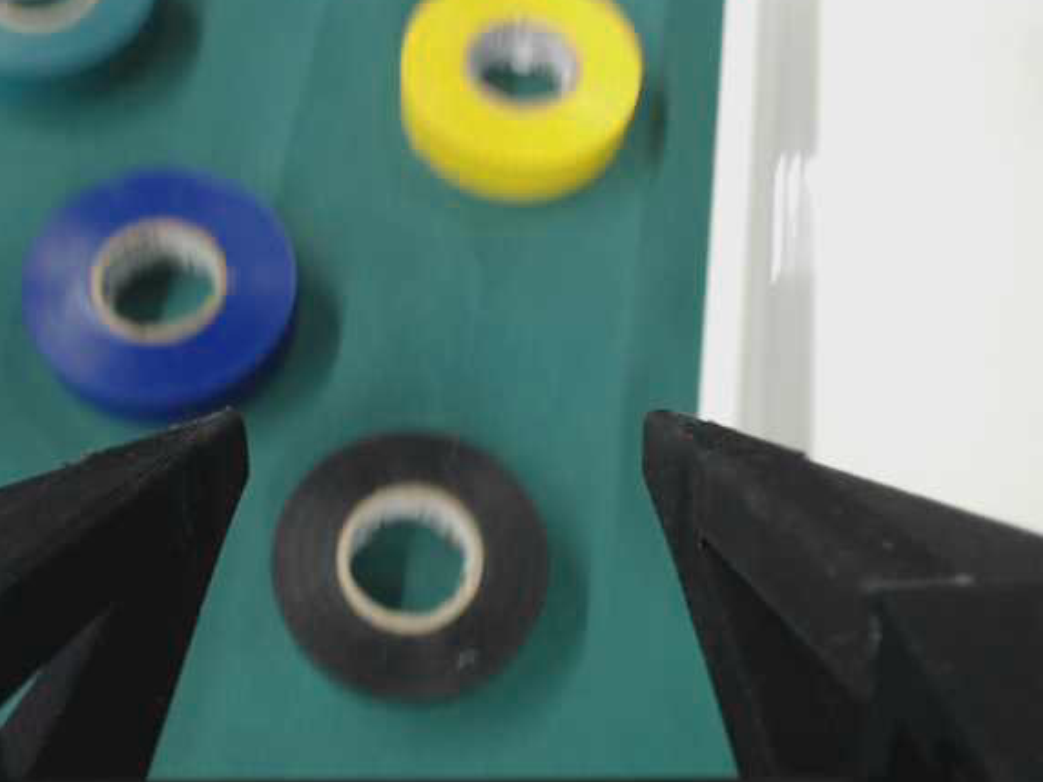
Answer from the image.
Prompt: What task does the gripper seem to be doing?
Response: Picking up a roll of tape

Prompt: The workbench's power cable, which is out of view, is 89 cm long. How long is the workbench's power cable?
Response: 89 cm

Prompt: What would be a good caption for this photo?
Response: Several rolls of coloured tape lie on a green surface between two dark gripper fingers.

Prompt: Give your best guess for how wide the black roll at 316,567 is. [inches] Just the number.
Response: 2.7

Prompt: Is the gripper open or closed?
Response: The gripper is open, with a wide gap between its two fingers.

